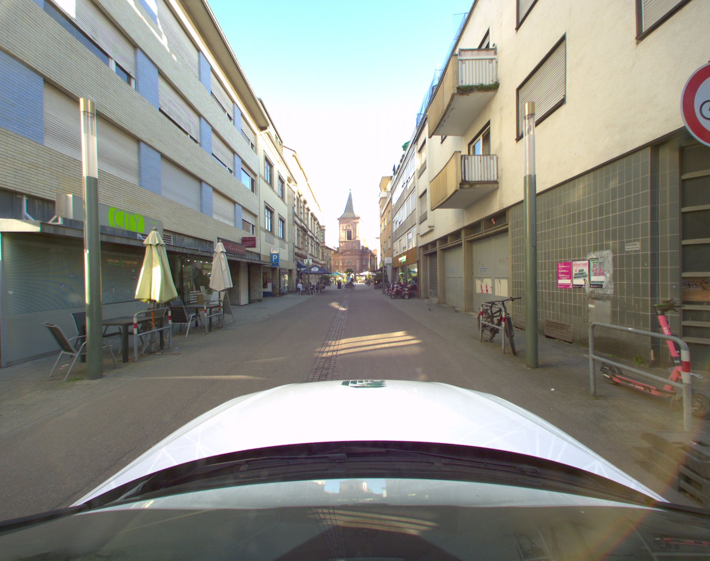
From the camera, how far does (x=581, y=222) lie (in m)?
5.66

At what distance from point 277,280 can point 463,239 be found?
54.5ft

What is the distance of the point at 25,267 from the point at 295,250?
26128mm

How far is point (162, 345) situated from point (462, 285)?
1185 cm

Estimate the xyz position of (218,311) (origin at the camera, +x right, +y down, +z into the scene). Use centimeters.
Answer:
(-478, 107, 896)

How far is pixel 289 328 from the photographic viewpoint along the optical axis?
8.53 meters

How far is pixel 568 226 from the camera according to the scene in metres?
6.01

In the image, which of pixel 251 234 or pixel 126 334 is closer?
pixel 126 334

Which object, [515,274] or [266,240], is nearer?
[515,274]

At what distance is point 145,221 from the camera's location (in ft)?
23.9

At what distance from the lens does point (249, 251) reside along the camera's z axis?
1686 cm

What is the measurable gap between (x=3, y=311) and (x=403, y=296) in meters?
17.8

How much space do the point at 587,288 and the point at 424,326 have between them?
418cm

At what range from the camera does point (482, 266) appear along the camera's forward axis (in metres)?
10.9

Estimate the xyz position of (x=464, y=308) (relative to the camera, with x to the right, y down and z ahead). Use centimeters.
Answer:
(464, 129, 1181)

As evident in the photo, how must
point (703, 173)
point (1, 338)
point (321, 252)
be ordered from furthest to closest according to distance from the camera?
1. point (321, 252)
2. point (1, 338)
3. point (703, 173)

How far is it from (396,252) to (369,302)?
1246cm

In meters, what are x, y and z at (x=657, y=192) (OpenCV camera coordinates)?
(4.90, -1.40, 4.38)

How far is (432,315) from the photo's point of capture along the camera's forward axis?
10902mm

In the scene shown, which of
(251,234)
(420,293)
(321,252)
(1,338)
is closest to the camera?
(1,338)

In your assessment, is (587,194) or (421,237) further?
(421,237)

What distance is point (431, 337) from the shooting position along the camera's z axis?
676 cm

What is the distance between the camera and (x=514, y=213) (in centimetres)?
796
